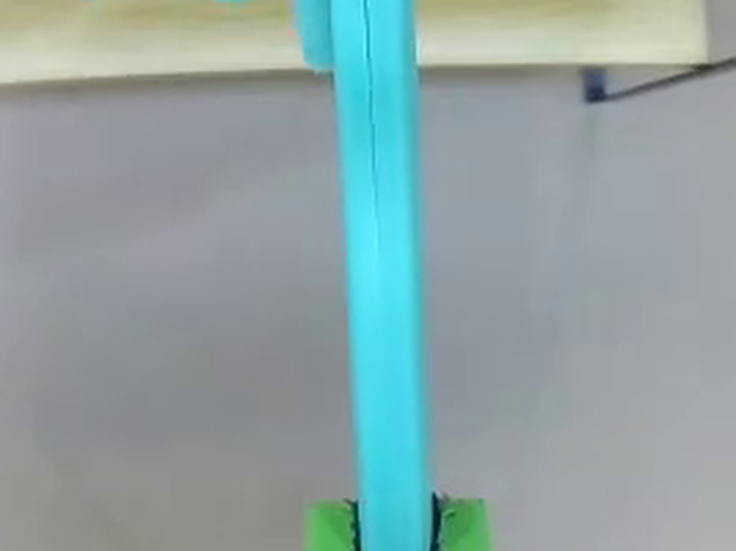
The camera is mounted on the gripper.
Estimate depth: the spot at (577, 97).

521 mm

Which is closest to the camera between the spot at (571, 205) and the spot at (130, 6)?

The spot at (130, 6)

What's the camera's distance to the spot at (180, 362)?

520 mm

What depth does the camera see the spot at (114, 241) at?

512 mm

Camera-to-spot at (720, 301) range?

535 mm

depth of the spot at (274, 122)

512 mm

